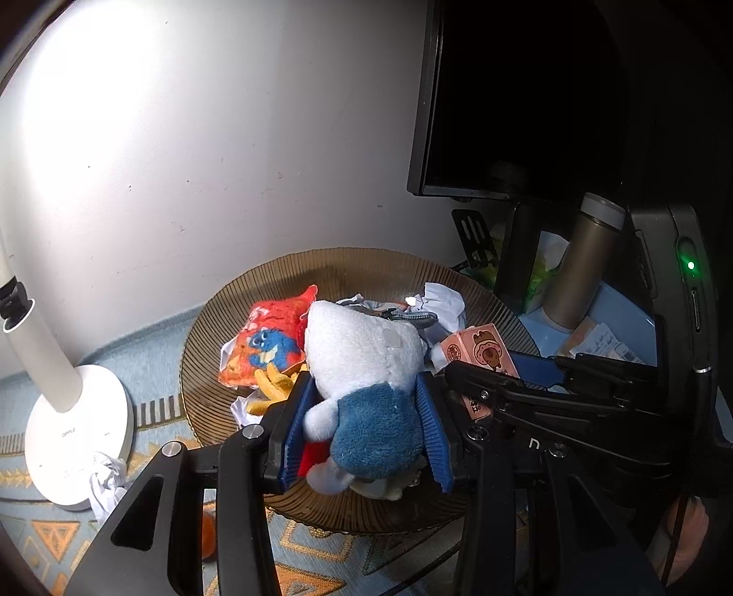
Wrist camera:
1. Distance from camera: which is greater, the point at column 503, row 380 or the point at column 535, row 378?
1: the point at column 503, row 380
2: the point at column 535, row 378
2
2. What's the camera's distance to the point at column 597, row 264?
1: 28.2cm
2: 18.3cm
1
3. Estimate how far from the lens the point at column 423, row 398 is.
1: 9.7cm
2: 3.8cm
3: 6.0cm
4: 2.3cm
1
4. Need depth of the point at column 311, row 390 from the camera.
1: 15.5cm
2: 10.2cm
2
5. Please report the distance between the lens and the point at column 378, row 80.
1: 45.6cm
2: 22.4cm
2
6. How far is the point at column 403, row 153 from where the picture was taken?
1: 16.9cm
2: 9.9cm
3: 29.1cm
3
